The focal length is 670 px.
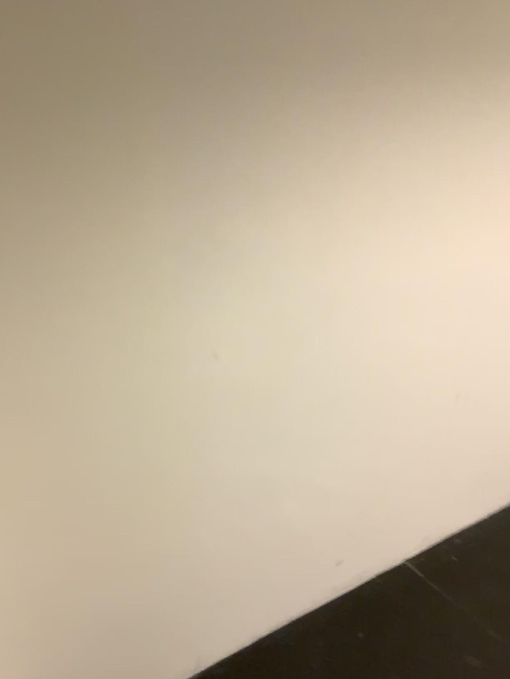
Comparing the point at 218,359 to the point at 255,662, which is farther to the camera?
the point at 255,662

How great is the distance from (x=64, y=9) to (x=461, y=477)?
6.14 feet

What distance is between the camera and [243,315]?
4.96 feet

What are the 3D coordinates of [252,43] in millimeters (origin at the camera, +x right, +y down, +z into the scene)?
(-5, -570, 1290)

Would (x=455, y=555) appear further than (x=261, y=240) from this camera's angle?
Yes

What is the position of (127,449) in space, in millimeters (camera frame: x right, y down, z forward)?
(-280, 242, 1450)

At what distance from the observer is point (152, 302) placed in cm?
136

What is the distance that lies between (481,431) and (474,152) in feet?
3.13

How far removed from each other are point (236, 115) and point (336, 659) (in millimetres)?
1452

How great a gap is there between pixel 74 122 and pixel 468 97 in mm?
1023

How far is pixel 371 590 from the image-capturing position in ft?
6.82

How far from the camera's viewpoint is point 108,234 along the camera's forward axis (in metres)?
1.25

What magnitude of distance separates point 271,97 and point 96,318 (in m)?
0.57

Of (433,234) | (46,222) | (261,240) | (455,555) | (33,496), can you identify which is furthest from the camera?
(455,555)

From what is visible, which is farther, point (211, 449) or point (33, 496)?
point (211, 449)

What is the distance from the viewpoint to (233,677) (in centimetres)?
180

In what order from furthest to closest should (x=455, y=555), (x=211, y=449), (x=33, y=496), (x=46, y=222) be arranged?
1. (x=455, y=555)
2. (x=211, y=449)
3. (x=33, y=496)
4. (x=46, y=222)

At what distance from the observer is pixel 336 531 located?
6.57ft

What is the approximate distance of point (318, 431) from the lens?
1794 mm

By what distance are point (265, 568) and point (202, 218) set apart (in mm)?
1039

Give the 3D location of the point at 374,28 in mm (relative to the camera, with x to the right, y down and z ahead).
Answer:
(256, -668, 1443)

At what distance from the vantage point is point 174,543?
1635 millimetres

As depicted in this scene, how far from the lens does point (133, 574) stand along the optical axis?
1.59m
